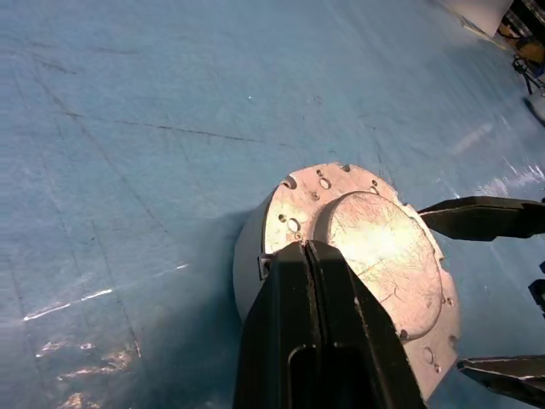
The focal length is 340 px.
What's the distance from my viewpoint to the point at (495, 188)? Tell me briefly. 375 mm.
How far do you reckon the point at (476, 256) is from the point at (382, 158)? Answer in a sentence. I'd say 115 mm.
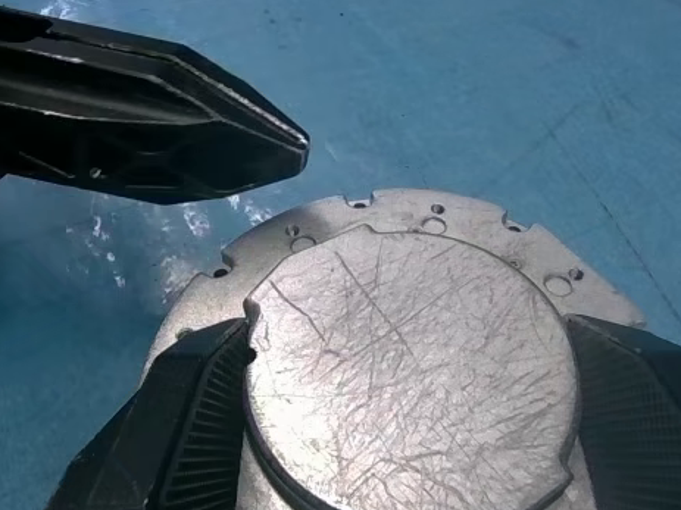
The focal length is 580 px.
What's the distance from my viewpoint to the point at (281, 500)? Tell me briefly. 84 mm.
How far do you reckon the point at (678, 269) is from the point at (186, 6)? Answer in a sentence. I'd say 208 mm.
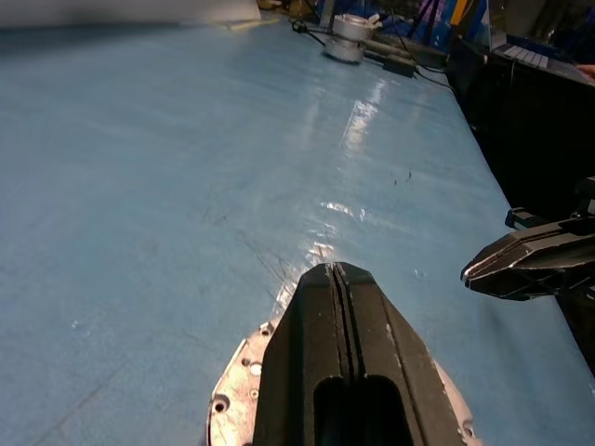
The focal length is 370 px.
What's the distance from my viewpoint to the point at (153, 144)? Tell me briefly. 328 mm.
How far do you reckon the point at (107, 118) is from the point at (327, 13)? Answer in a sentence. I'd say 754 mm.
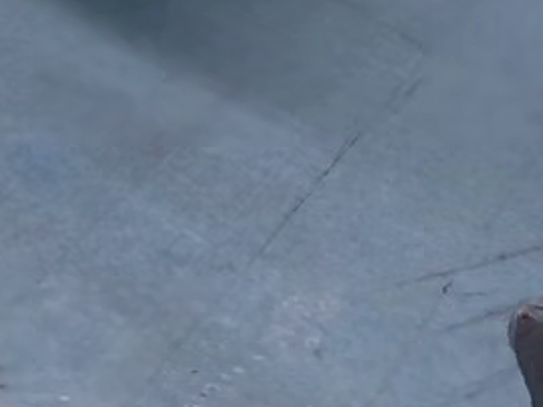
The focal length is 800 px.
What's the distance from my viewpoint to the point at (164, 5)? Tell me briefly. 225 mm.
How far do you reckon the point at (303, 297) is from the point at (122, 244)? Answer in a sentence. I'd say 41 mm.
